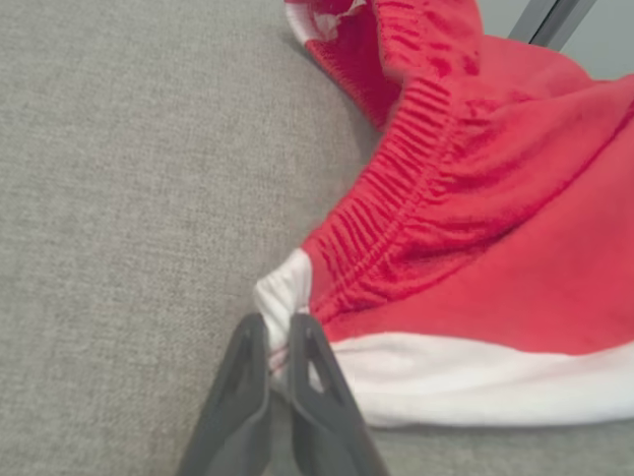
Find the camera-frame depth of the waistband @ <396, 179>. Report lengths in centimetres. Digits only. 12.8
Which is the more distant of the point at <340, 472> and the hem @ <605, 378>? hem @ <605, 378>
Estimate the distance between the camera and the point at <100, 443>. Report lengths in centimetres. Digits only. 8.7
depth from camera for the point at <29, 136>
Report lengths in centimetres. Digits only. 13.1
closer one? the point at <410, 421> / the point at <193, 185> point at <410, 421>
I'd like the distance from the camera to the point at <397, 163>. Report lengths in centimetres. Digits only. 13.0
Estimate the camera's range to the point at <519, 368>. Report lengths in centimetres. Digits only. 12.0
